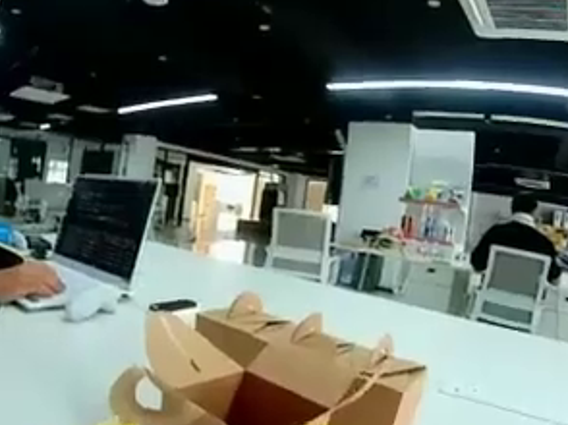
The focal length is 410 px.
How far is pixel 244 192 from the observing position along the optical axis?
5.534 m

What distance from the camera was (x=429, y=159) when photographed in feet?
13.498

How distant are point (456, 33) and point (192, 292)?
310.4 centimetres

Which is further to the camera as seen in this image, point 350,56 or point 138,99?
point 138,99

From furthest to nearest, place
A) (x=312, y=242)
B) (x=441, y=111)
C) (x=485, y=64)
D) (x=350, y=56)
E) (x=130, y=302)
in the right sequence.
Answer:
(x=441, y=111), (x=350, y=56), (x=485, y=64), (x=312, y=242), (x=130, y=302)

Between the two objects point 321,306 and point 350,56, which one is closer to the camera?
point 321,306

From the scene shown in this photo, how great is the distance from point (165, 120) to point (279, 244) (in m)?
3.137

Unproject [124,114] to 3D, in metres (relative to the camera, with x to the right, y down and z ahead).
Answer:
(-2.161, -1.387, 5.228)

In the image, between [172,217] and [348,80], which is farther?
[172,217]

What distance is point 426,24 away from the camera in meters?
2.920

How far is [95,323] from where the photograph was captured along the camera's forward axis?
0.612m

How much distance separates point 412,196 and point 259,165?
2313 millimetres

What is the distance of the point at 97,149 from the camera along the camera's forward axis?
5189mm

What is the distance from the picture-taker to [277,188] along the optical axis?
560.3cm

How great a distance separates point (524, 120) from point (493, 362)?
4.736 m

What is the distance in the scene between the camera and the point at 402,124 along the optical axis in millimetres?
5314

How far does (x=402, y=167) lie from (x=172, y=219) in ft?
10.281

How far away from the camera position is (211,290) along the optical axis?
3.312ft

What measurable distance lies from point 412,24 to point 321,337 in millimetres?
3196

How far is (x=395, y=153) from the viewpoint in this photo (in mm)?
5305

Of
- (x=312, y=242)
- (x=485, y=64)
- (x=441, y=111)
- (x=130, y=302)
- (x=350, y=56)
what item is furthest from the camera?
(x=441, y=111)

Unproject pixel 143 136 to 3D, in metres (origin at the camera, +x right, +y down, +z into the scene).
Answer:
(-1.883, -1.068, 5.276)

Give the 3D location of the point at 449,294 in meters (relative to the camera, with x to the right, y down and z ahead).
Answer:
(1.316, 0.614, 2.979)
